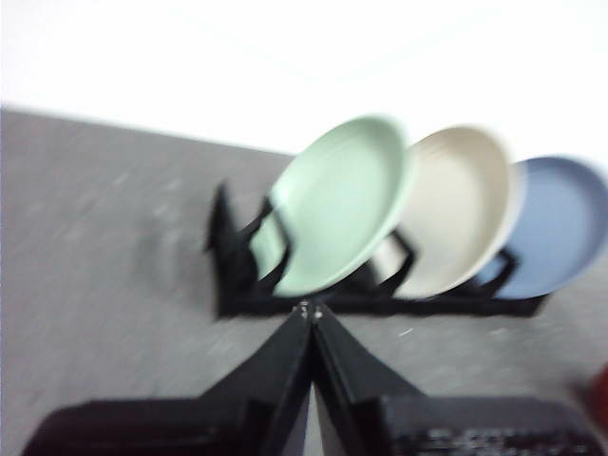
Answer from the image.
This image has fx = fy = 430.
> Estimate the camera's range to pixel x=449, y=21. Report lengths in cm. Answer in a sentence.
The camera sees pixel x=449, y=21 at a depth of 71.4 cm.
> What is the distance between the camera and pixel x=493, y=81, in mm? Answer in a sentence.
Relative to the camera, pixel x=493, y=81 sits at a depth of 792 mm.
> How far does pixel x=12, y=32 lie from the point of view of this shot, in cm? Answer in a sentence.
In camera coordinates, pixel x=12, y=32 has a depth of 57.2 cm.
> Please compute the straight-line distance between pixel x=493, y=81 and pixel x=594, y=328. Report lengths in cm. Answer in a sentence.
A straight line from pixel x=493, y=81 to pixel x=594, y=328 would be 46.4 cm long.
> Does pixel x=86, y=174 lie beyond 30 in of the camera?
No.
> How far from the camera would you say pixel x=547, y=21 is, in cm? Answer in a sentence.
From the lens, pixel x=547, y=21 is about 75.3 cm away.
